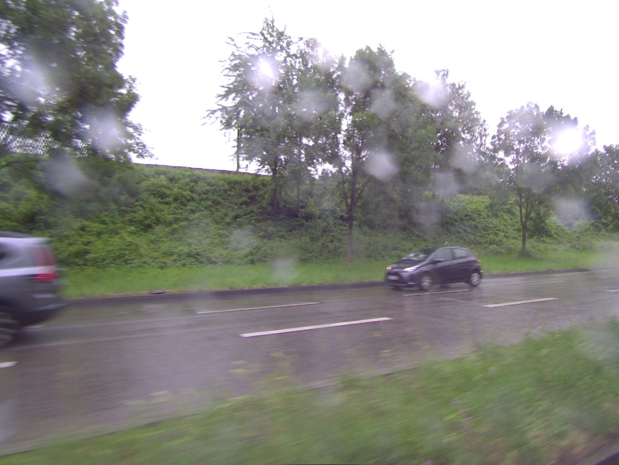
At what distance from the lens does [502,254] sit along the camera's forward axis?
1003 inches

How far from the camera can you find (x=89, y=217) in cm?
2001

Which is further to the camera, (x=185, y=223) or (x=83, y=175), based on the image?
(x=185, y=223)

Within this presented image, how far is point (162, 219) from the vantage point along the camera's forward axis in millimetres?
21316

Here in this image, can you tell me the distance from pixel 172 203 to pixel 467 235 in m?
23.4

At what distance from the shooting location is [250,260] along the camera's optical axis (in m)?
19.2

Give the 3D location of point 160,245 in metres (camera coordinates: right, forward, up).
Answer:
(-6.94, 18.10, -0.60)

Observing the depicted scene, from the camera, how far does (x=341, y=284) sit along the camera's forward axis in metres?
14.4

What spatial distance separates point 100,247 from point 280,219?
1880cm

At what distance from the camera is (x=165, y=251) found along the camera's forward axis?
1811 cm

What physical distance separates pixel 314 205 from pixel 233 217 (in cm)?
583

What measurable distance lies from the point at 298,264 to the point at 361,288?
3.96m

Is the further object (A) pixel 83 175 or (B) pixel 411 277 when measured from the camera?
(A) pixel 83 175

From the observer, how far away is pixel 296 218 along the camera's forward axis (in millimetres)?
25609

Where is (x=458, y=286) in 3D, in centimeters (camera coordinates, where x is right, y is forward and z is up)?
(519, 1303, -179)

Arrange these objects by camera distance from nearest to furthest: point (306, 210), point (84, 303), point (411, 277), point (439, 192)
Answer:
point (84, 303), point (411, 277), point (306, 210), point (439, 192)

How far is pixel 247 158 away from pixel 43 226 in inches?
428

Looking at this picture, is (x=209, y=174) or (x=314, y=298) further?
(x=209, y=174)

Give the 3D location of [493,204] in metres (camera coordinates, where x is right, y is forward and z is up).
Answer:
(11.97, 24.33, 1.73)

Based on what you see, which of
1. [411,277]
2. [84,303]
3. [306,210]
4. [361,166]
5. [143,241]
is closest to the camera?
[84,303]

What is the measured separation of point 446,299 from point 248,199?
62.2ft

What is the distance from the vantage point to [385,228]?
28.5m

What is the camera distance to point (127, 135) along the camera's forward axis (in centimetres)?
2047
